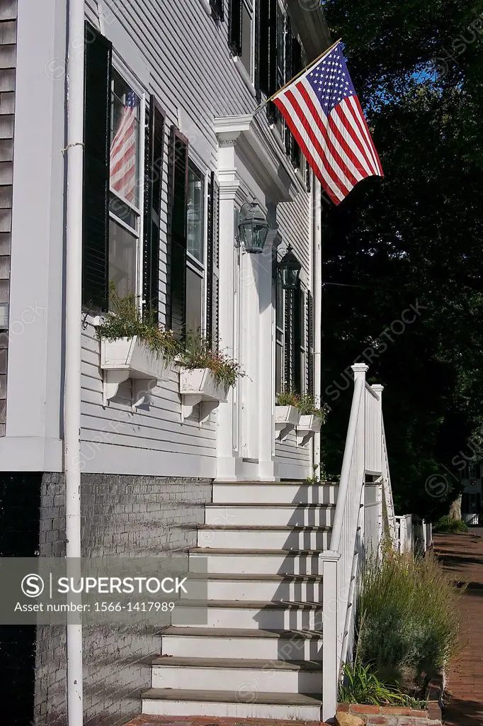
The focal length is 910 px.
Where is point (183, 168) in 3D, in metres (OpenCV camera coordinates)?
(-0.47, -1.57, 7.36)

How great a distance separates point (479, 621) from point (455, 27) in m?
10.1

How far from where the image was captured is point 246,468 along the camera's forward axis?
31.0 ft

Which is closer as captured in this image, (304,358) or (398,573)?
(398,573)

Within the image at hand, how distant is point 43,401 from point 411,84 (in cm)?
1680

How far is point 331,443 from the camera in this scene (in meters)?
18.1

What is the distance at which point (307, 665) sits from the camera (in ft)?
20.2

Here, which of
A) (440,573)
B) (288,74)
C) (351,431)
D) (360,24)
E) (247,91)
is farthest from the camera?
(360,24)

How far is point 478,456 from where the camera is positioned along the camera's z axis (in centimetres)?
4391

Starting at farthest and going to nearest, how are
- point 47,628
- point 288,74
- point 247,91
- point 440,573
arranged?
point 288,74, point 247,91, point 440,573, point 47,628

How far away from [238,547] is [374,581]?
116cm

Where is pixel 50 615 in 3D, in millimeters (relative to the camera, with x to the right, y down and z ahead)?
(-968, 1281, 4605)

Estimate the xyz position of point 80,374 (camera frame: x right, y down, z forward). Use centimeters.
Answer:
(-87, 6, 492)

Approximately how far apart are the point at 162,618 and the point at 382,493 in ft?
14.6

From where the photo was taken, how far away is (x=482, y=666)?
338 inches

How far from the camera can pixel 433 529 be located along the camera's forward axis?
44875 mm

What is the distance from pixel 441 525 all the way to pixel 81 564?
42.7 m

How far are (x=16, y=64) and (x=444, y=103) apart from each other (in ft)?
50.5

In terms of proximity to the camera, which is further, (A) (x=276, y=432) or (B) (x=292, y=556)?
(A) (x=276, y=432)

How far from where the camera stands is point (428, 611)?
7.46m

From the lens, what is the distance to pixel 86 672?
16.7ft

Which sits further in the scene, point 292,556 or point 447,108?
point 447,108

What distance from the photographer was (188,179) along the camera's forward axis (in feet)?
24.8
